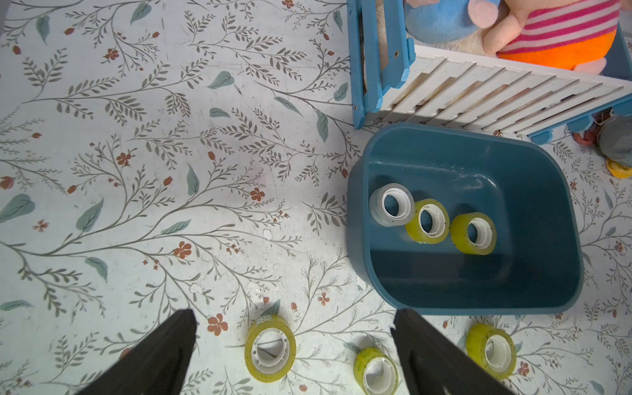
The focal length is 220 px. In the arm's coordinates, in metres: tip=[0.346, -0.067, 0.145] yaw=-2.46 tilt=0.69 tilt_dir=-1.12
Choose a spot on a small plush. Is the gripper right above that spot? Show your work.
Small plush: at (554, 33)
Where the gripper would land: (275, 275)
Offset right in the picture ≈ 0.281 m
Offset up in the picture ≈ 0.234 m
Picture right, in the arm's axes = (cos(yaw), sin(yaw)) = (cos(-2.46), sin(-2.46)) = (-0.777, -0.630)
Picture up, in the arm's axes = (-sin(yaw), cos(yaw)) = (0.630, -0.777)
Move = offset right × picture right + offset up × picture up = 0.281 × (-0.777, -0.630) + 0.234 × (0.630, -0.777) = (-0.071, -0.359) m
Target = tip + move = (0.346, -0.067) + (-0.071, -0.359) = (0.275, -0.426) m
Distance to move = √((-0.071)² + (-0.359)²) = 0.366 m
Lined up (within 0.02 m)? 0.366 ≥ 0.02, so no
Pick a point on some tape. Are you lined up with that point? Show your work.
Tape: at (490, 347)
Where the gripper would land: (275, 275)
Offset right in the picture ≈ 0.254 m
Offset up in the picture ≈ -0.082 m
Picture right, in the arm's axes = (cos(yaw), sin(yaw)) = (cos(-2.46), sin(-2.46)) = (-0.777, -0.630)
Picture up, in the arm's axes = (-sin(yaw), cos(yaw)) = (0.630, -0.777)
Move = offset right × picture right + offset up × picture up = 0.254 × (-0.777, -0.630) + (-0.082) × (0.630, -0.777) = (-0.249, -0.096) m
Target = tip + move = (0.346, -0.067) + (-0.249, -0.096) = (0.097, -0.163) m
Distance to move = √((-0.249)² + (-0.096)²) = 0.267 m
Lined up (within 0.02 m)? 0.267 ≥ 0.02, so no
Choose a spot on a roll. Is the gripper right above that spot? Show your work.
Roll: at (479, 247)
Where the gripper would land: (275, 275)
Offset right in the picture ≈ 0.242 m
Offset up in the picture ≈ 0.027 m
Picture right, in the arm's axes = (cos(yaw), sin(yaw)) = (cos(-2.46), sin(-2.46)) = (-0.777, -0.630)
Picture up, in the arm's axes = (-sin(yaw), cos(yaw)) = (0.630, -0.777)
Move = offset right × picture right + offset up × picture up = 0.242 × (-0.777, -0.630) + 0.027 × (0.630, -0.777) = (-0.171, -0.173) m
Target = tip + move = (0.346, -0.067) + (-0.171, -0.173) = (0.175, -0.240) m
Distance to move = √((-0.171)² + (-0.173)²) = 0.243 m
Lined up (within 0.02 m)? 0.243 ≥ 0.02, so no
